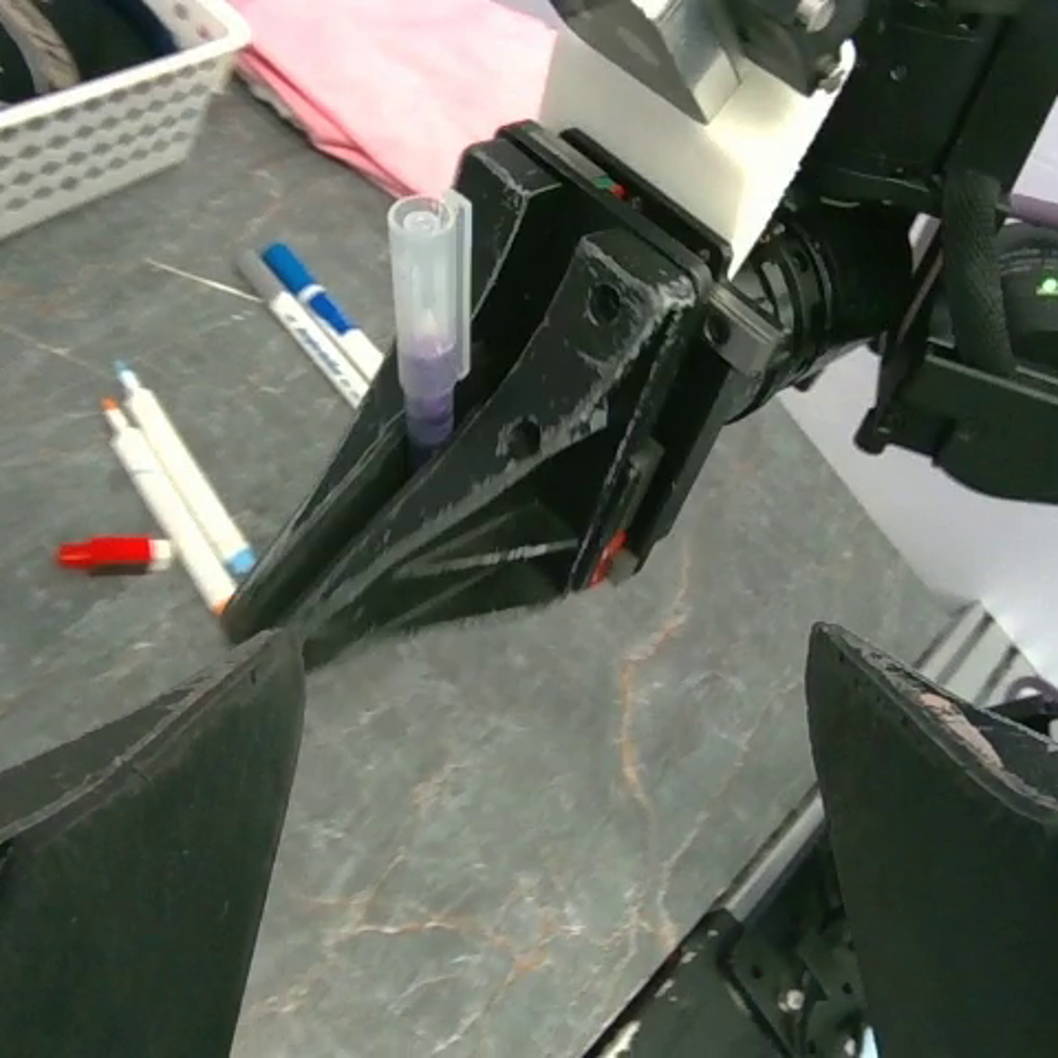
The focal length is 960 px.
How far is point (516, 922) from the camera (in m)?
0.391
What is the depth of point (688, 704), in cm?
50.5
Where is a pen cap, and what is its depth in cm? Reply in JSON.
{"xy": [430, 221], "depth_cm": 16.4}
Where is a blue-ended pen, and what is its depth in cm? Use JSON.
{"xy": [274, 254], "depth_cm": 49.2}
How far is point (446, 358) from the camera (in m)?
0.184
